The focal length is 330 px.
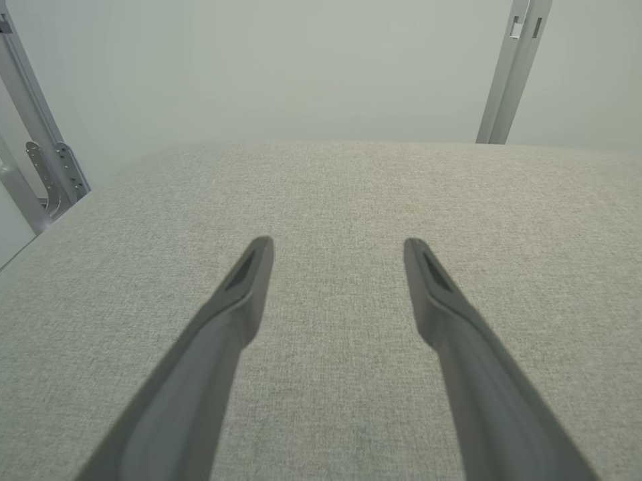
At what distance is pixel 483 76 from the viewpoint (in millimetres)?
636

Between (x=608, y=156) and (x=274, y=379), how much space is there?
1.626 ft

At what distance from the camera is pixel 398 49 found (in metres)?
0.613

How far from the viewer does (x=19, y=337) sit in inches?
8.21

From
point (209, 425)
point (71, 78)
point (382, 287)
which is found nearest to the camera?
point (209, 425)

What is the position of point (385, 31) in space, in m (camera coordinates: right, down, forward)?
(0.125, -0.401, 0.596)

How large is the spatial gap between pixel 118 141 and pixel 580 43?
1.016 m

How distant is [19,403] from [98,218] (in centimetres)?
18.1

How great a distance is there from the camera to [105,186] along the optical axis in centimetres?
37.9

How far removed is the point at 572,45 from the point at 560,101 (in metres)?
0.112

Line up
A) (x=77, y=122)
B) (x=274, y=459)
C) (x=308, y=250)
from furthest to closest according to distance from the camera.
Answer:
(x=77, y=122) > (x=308, y=250) > (x=274, y=459)

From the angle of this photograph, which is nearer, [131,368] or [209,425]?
[209,425]

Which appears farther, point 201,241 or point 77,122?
point 77,122

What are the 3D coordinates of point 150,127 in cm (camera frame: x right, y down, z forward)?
(-38.7, -26.1, 73.7)

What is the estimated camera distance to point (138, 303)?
0.730 feet

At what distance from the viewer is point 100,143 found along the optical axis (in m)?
0.771

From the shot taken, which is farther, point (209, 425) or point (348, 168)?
point (348, 168)

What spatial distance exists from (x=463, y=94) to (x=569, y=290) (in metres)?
0.575

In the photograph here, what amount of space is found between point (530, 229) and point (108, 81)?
819mm

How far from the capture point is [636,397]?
0.166 meters

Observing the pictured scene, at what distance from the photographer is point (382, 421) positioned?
0.542ft

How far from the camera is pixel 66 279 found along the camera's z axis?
0.246m

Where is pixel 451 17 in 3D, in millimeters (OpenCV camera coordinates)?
(244, -418, 576)
